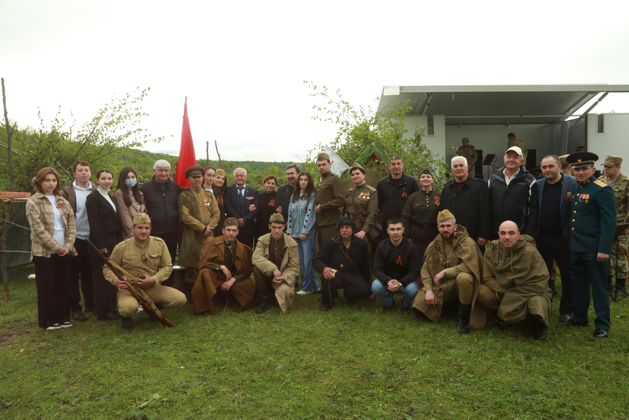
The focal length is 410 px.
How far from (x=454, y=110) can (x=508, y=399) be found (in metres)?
14.2

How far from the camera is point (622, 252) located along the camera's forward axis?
5.85 metres

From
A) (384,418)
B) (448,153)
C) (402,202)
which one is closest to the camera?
(384,418)

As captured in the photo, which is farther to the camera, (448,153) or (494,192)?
(448,153)

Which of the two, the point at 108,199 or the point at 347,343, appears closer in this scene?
the point at 347,343

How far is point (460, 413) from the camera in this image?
282 centimetres

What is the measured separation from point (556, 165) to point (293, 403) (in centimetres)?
378

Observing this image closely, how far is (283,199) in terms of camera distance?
21.5ft

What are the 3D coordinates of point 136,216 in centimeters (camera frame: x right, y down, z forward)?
(-207, 8, 484)

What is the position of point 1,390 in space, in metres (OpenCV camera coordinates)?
(-2.52, 1.45, 3.33)

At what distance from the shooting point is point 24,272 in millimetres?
8891

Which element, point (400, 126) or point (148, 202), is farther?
point (400, 126)

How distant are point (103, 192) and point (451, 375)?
14.3 feet

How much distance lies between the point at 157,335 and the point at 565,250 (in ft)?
15.0

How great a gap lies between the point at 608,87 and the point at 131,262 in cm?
1429

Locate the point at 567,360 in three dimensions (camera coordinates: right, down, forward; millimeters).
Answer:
(2183, 1294, 3570)

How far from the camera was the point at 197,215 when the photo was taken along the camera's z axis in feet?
18.8

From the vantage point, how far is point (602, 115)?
14180 millimetres

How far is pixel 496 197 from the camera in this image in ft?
16.4

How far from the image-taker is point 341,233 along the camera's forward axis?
17.8ft

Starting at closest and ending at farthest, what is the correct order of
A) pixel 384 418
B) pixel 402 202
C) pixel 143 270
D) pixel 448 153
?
pixel 384 418 → pixel 143 270 → pixel 402 202 → pixel 448 153

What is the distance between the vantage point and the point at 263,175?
22578 millimetres

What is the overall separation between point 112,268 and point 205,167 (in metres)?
2.11
